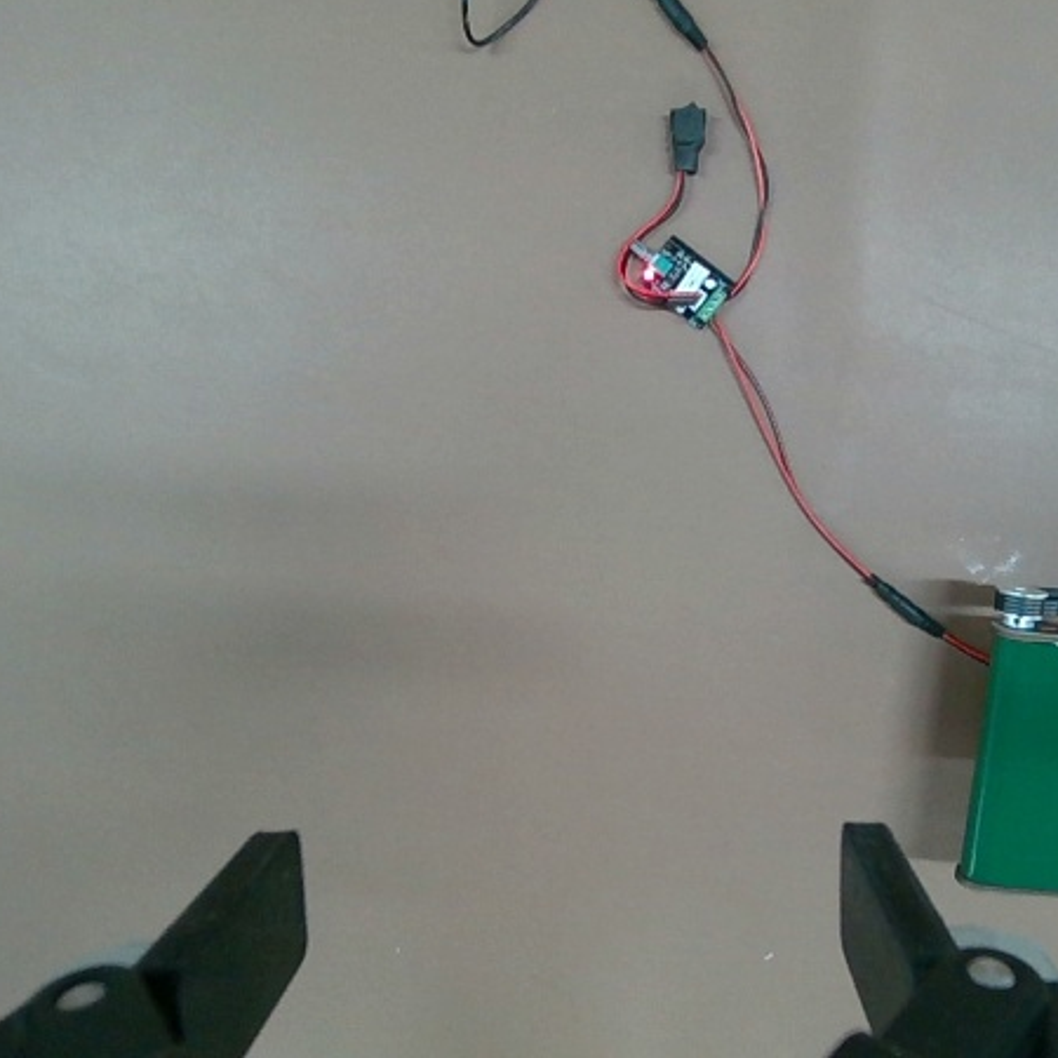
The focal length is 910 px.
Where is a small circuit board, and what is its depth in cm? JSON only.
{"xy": [682, 276], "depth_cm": 54.7}
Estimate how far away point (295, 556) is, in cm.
58.4
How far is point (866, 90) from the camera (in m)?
0.544
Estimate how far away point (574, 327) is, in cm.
56.4
